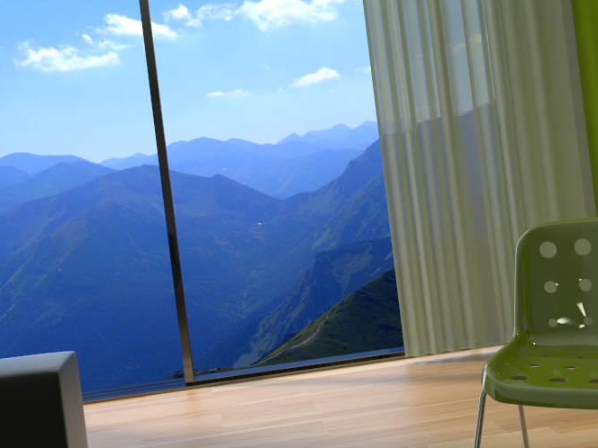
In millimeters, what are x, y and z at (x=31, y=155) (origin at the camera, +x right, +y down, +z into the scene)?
(-3265, -842, 9663)

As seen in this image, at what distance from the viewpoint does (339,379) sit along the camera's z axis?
12.8ft

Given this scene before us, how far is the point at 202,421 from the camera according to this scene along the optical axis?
11.3 feet

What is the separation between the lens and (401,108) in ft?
13.2

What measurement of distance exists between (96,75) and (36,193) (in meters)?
1.66

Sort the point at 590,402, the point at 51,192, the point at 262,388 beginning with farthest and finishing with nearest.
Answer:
the point at 51,192, the point at 262,388, the point at 590,402

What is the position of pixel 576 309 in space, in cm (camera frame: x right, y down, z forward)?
(77, 24, 225)

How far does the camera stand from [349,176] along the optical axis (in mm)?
10196

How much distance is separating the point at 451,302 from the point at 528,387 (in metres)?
2.15

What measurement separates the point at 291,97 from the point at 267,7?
3.92 feet

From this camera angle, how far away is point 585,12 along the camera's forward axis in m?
4.09

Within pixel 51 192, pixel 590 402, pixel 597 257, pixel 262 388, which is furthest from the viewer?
pixel 51 192

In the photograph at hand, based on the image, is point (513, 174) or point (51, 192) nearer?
point (513, 174)

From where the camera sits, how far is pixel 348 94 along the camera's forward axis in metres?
10.1

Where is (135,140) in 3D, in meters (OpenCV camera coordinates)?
(-2.07, -1.05, 10.02)

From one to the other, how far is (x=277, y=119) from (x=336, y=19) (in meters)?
1.47

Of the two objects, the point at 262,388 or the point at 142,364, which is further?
the point at 142,364

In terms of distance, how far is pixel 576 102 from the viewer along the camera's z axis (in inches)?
167

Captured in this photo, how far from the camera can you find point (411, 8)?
399cm

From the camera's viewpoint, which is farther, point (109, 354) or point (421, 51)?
point (109, 354)

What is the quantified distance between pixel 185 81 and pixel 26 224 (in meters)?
2.66

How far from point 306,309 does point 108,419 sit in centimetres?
677

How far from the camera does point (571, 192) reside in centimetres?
412
